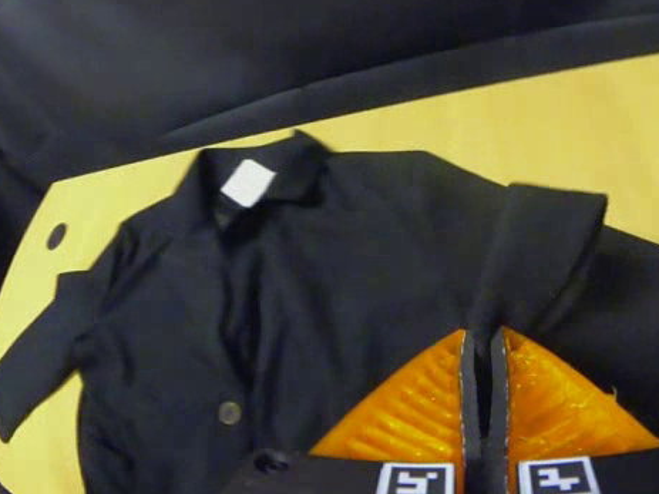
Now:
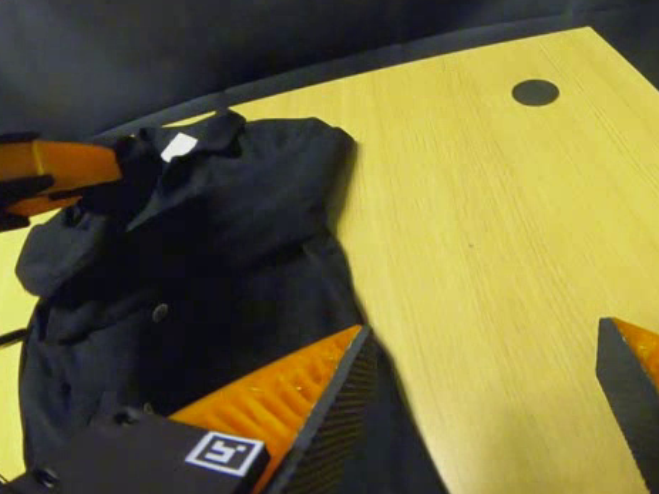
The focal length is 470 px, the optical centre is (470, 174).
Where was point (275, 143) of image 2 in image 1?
[370, 190]
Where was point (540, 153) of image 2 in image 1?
out of view
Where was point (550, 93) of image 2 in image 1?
out of view
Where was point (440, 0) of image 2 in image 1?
out of view
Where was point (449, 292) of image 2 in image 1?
hidden
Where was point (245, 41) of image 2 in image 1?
[329, 32]
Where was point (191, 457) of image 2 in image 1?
on the gripper
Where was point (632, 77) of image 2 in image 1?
out of view
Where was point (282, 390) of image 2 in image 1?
on the gripper
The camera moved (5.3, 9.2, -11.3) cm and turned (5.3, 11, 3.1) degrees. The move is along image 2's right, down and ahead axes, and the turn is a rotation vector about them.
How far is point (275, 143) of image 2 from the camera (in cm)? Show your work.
Match in image 1: (370, 190)
Lens distortion: too large to triangulate
Estimated depth ≈ 47.6 cm
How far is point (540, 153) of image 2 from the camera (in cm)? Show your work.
Match in image 1: out of view, so can't triangulate
Estimated depth ≈ 43.6 cm
